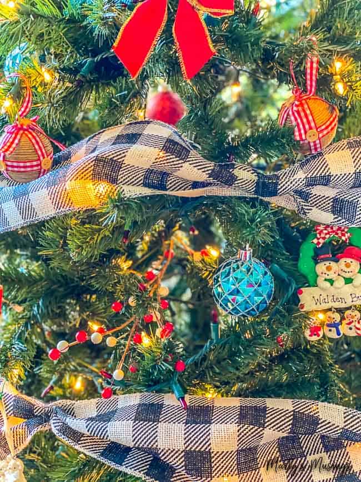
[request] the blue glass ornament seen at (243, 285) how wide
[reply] ~61 mm
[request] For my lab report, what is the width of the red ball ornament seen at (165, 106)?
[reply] ~50 mm
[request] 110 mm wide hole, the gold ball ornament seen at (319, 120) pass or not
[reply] yes
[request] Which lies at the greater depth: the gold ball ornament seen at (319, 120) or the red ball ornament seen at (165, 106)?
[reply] the red ball ornament
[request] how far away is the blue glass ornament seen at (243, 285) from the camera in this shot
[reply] ~844 mm
